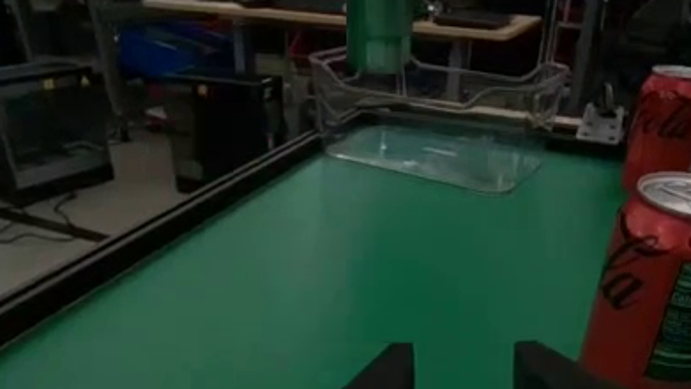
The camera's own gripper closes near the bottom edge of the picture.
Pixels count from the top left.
Tell me the sideways offset of the red can at pixel <688, 246> relative to the end effector. I need it in inches.
Answer:
Best guess: 4.1 inches right.
Looking at this photo, what's the depth of the red can at pixel <688, 246>? I need it in inches.
Answer:
Somewhere near 9.2 inches.
